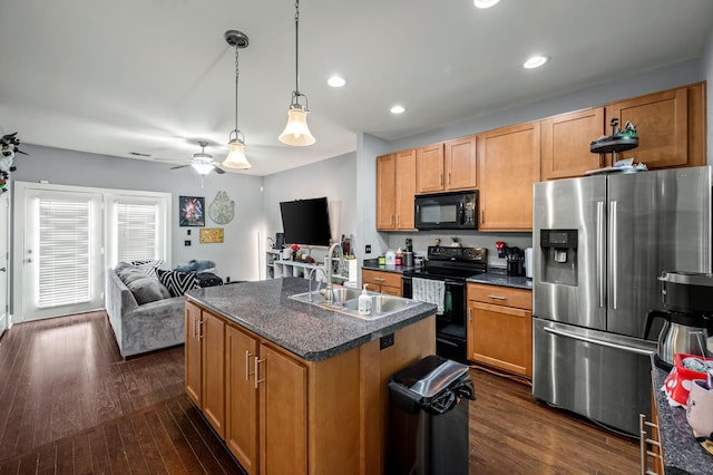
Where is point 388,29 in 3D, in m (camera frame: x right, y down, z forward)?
(0.21, -1.34, 2.00)

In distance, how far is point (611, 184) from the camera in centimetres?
210

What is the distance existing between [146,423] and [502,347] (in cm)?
293

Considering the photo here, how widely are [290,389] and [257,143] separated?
13.4 feet

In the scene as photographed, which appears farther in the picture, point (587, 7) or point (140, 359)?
point (140, 359)

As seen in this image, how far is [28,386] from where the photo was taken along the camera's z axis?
2.78m

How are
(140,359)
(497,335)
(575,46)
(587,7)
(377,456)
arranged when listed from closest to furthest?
1. (377,456)
2. (587,7)
3. (575,46)
4. (497,335)
5. (140,359)

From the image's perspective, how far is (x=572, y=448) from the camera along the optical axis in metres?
1.98

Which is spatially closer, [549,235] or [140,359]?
[549,235]

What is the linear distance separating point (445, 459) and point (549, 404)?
147 cm

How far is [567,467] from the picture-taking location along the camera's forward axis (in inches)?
71.8

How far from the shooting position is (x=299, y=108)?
1986 mm

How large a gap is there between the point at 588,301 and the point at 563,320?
23 centimetres

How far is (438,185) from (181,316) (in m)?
3.40

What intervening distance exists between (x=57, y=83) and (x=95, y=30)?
1145mm

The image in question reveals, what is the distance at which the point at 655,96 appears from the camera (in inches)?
91.1

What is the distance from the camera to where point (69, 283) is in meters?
4.98

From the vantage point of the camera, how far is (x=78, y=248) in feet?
16.5

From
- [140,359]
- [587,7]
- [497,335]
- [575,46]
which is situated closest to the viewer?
[587,7]

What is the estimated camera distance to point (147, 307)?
3.49 meters

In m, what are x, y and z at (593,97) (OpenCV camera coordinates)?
(2.13, -1.26, 2.78)

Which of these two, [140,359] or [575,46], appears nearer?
[575,46]

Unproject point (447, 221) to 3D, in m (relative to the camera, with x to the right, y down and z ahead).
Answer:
(1.03, -0.18, 3.50)
